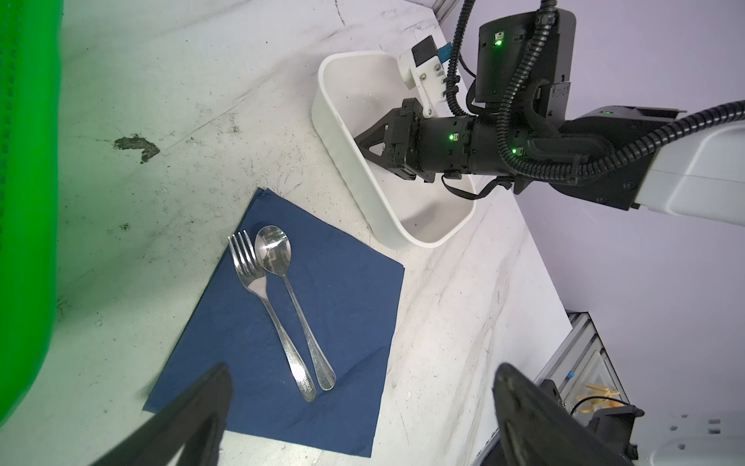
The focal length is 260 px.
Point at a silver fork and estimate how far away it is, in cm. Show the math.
Location: (252, 275)
Opposite edges: (233, 235), (310, 401)
Size in pixels = sqrt((310 - 233)^2 + (401 - 235)^2) = 183 px
True size: about 16.8 cm
Depth = focal length * true size / size in pixels = 260 * 16.8 / 183 = 23.9 cm
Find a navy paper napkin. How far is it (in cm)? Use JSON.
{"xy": [345, 280], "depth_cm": 30.5}
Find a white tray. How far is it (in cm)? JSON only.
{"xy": [412, 212], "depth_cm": 39.1}
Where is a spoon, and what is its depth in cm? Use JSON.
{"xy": [272, 243], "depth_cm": 25.8}
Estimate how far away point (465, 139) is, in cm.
25.8
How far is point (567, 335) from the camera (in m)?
0.500
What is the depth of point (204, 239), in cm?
25.0
